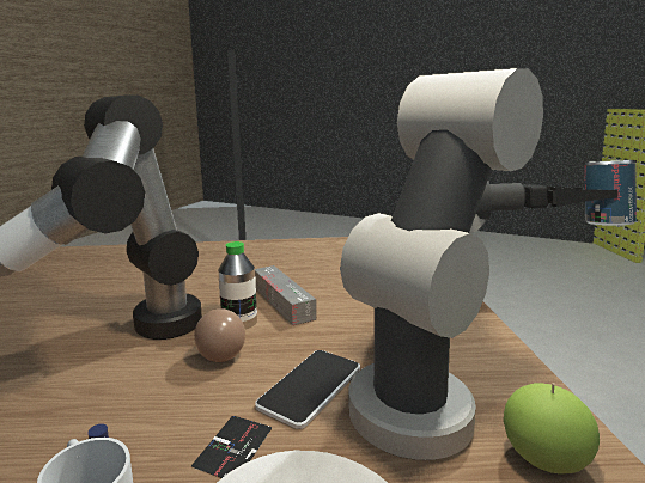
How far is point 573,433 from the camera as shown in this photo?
470 mm

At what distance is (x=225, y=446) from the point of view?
52.2cm

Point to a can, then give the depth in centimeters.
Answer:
(612, 181), 83.6 centimeters

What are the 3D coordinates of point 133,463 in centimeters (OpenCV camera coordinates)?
(-20.3, 23.7, 49.6)

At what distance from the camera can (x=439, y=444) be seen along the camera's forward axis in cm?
50.6

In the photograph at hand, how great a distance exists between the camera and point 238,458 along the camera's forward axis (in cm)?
50.6

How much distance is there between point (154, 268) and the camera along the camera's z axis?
27.50 inches

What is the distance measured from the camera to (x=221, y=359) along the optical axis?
656 millimetres

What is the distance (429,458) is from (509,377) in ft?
0.68

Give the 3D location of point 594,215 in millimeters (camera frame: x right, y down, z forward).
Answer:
(473, -46, 865)

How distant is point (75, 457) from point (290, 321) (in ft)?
1.38

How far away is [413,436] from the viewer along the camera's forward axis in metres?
0.50

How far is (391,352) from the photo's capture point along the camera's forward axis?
20.34 inches

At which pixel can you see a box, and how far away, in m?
(286, 295), 0.806 m

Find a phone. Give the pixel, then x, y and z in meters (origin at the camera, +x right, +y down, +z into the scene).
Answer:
(308, 389), at (-0.022, 0.189, 0.610)

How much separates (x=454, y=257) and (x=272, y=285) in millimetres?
451
